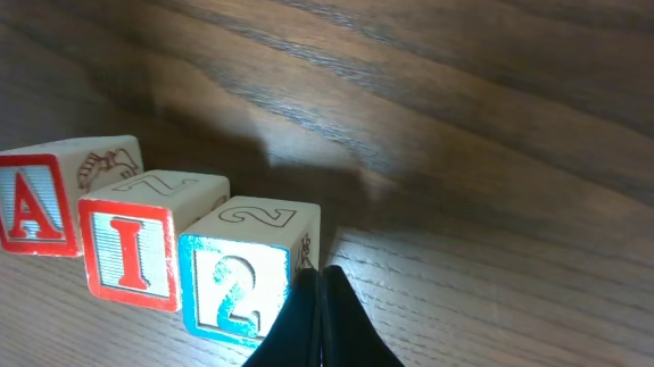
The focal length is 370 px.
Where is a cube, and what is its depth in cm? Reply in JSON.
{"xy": [249, 245], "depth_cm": 8.6}
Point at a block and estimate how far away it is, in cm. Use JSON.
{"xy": [38, 177], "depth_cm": 9.9}
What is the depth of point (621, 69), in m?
0.086
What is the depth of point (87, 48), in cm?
12.2
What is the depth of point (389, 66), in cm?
9.9
